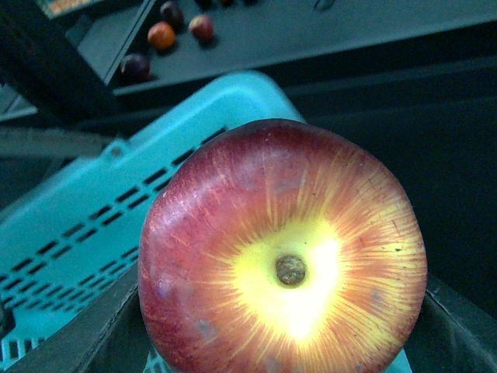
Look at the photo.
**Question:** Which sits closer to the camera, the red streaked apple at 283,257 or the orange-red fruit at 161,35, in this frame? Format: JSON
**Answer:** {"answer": "red streaked apple"}

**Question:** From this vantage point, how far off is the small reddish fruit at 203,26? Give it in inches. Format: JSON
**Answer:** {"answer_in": 35.5}

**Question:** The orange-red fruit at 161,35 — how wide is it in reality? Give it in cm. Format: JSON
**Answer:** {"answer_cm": 8.3}

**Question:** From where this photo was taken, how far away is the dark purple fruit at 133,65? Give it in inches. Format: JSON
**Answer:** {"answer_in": 34.7}

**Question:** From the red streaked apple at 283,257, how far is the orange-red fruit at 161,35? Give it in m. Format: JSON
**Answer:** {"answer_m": 1.057}

